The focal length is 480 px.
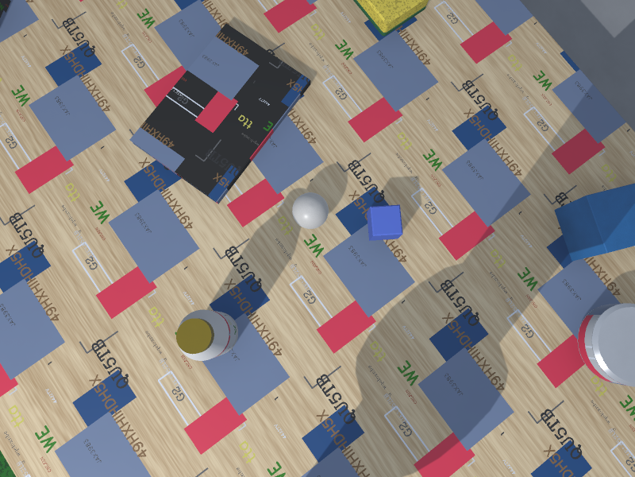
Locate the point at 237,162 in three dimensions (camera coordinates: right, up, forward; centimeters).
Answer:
(-9.0, 8.6, 54.5)

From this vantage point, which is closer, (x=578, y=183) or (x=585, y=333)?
(x=585, y=333)

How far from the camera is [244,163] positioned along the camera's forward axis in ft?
1.788

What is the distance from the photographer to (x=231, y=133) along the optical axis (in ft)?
1.806

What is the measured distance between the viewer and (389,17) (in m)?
0.563

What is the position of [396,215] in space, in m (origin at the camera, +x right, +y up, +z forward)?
(0.085, 0.024, 0.517)

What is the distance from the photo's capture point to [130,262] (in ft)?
1.747

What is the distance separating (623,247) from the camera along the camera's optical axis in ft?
1.588

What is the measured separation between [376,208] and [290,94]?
0.560ft

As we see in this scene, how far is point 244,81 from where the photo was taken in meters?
0.562

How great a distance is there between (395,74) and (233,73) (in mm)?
193

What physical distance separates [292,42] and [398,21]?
0.129m

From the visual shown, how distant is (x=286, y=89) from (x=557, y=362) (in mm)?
430

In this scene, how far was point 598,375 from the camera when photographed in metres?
0.517

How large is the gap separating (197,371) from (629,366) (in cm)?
44.9

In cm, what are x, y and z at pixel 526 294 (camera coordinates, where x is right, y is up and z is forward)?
(23.4, -6.3, 53.9)

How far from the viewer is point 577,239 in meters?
0.526

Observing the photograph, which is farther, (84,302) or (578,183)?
(578,183)

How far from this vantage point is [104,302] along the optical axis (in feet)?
1.720

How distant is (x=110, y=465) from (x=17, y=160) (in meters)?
0.350
